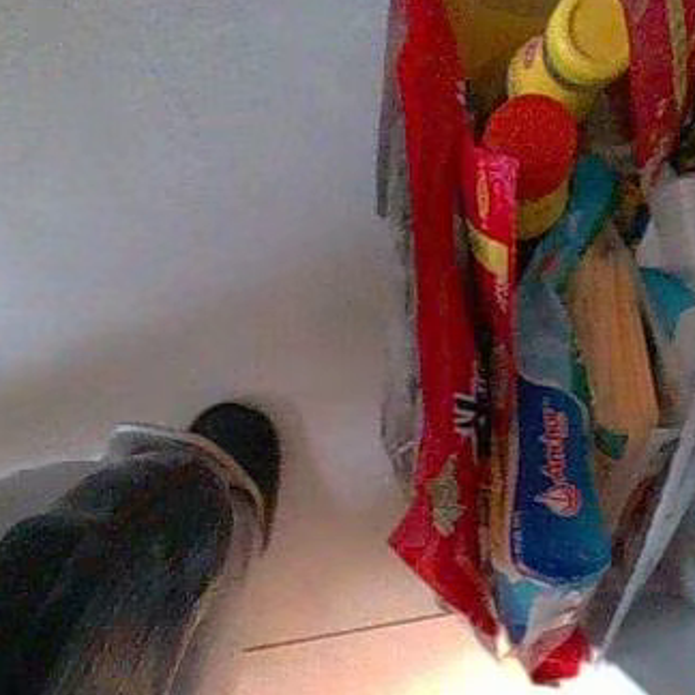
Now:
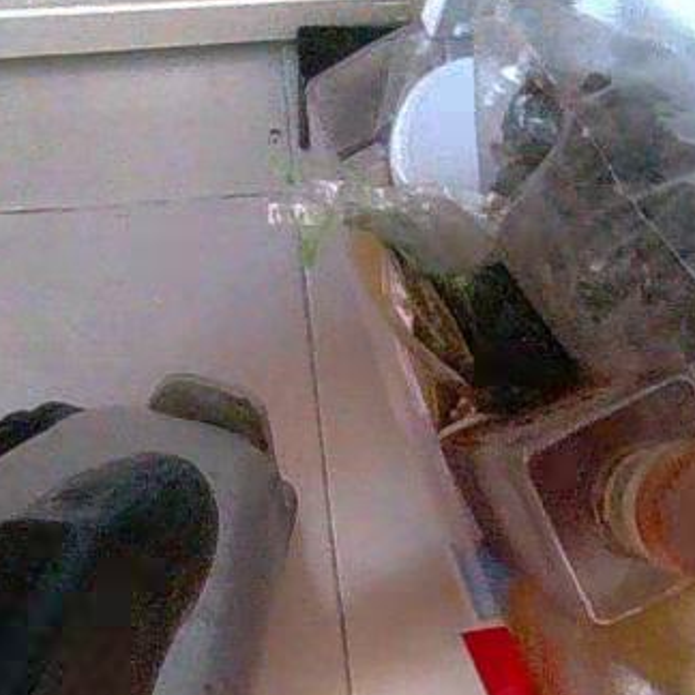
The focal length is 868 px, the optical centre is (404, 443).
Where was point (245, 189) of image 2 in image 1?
out of view
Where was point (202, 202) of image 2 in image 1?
out of view
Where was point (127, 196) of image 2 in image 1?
out of view
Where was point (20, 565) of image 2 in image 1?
on the gripper
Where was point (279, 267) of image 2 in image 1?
out of view
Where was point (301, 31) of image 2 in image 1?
out of view
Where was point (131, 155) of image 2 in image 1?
out of view
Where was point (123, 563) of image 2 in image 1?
on the gripper
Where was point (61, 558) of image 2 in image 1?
on the gripper
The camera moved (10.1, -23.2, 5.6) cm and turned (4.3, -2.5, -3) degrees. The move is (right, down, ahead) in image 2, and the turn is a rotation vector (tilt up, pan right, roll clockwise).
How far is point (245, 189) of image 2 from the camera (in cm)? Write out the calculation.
Same point in image 1: out of view, so can't triangulate
Estimated depth: about 57.6 cm
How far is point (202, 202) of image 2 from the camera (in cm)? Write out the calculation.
Same point in image 1: out of view, so can't triangulate
Estimated depth: about 57.3 cm
